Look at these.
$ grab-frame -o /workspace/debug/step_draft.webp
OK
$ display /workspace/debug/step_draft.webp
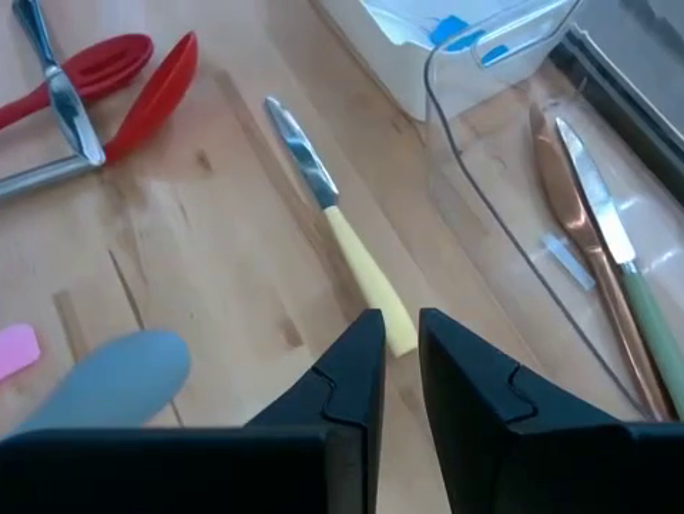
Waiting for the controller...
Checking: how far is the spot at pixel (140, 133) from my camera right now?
0.324 metres
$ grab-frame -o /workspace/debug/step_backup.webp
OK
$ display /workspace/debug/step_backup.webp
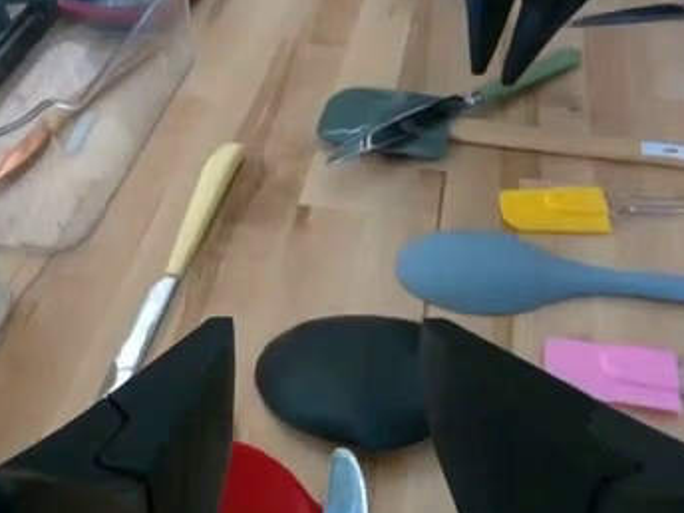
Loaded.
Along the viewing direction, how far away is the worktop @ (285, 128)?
0.449 metres
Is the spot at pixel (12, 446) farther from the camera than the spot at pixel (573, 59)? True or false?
false
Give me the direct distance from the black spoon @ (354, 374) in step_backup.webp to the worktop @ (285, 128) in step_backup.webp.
0.208 metres
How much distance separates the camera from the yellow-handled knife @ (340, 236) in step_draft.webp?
0.310 metres
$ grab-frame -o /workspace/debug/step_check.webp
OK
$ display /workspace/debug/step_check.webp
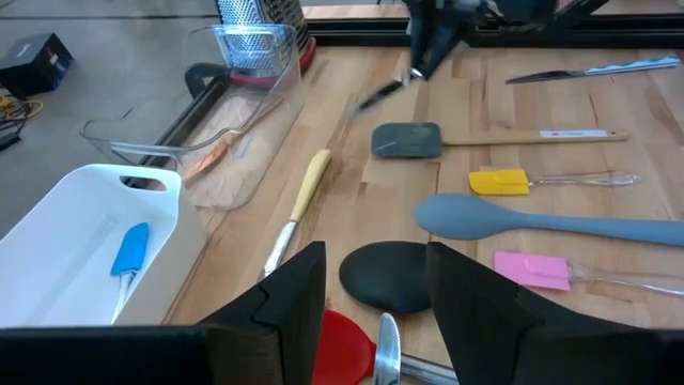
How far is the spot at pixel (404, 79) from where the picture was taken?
0.531 metres
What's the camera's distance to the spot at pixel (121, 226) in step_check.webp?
0.393 metres
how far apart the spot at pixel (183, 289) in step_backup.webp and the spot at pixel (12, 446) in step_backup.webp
0.119 metres
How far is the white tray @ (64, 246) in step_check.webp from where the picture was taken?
0.350 metres
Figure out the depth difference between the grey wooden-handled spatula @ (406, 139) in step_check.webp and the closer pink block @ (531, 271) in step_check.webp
0.130 metres
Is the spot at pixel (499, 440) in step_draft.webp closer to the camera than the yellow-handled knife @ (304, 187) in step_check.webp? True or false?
true
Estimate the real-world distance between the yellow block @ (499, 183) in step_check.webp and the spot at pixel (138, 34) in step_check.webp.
3.563 metres
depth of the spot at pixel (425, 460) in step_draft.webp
0.265 metres
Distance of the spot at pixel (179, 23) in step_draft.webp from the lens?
0.390 metres
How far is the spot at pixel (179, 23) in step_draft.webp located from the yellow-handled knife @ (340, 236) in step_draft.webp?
0.239 metres
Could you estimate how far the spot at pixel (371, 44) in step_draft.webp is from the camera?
0.332 metres
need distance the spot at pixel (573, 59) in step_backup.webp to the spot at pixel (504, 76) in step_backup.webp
0.089 metres
